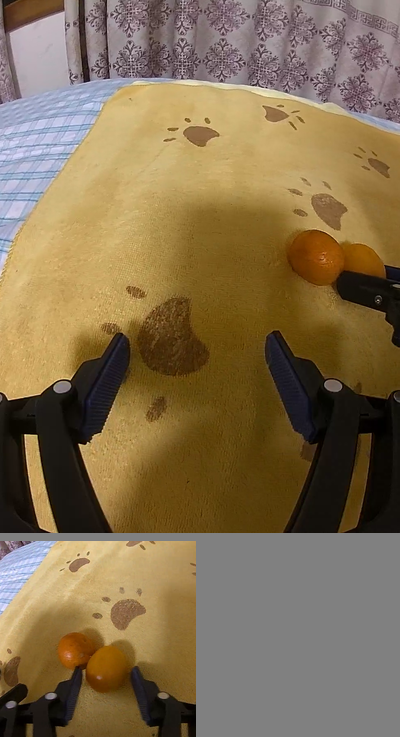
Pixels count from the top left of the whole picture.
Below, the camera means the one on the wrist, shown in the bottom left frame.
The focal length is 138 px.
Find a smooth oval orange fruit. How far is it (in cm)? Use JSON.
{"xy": [105, 668], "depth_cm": 10.7}
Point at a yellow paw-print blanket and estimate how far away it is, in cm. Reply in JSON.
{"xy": [174, 628], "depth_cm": 13.1}
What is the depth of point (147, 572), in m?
0.178
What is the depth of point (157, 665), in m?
0.119
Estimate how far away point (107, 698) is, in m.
0.117
